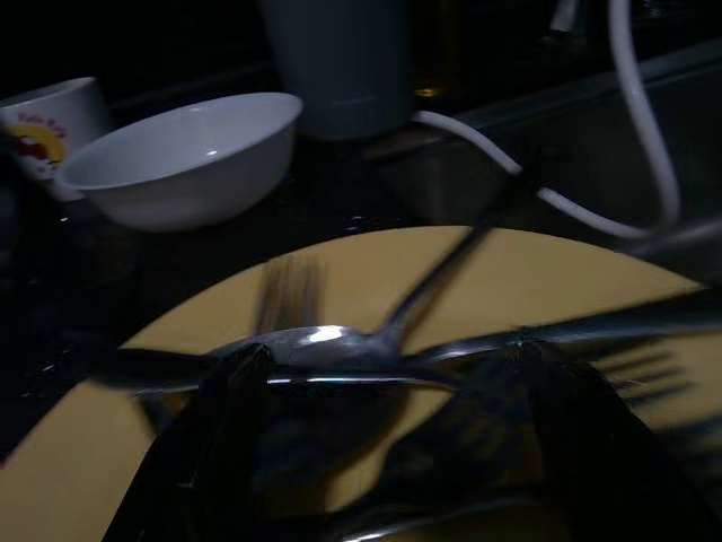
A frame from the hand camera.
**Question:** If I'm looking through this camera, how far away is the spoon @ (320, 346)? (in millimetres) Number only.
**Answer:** 142

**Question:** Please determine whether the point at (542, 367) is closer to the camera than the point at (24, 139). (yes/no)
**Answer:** yes

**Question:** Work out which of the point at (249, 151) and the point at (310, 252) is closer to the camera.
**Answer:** point at (310, 252)

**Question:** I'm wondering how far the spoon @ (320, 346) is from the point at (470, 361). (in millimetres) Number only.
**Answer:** 46

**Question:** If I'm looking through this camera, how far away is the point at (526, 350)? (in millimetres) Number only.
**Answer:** 108

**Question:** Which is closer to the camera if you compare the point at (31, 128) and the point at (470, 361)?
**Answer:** point at (470, 361)

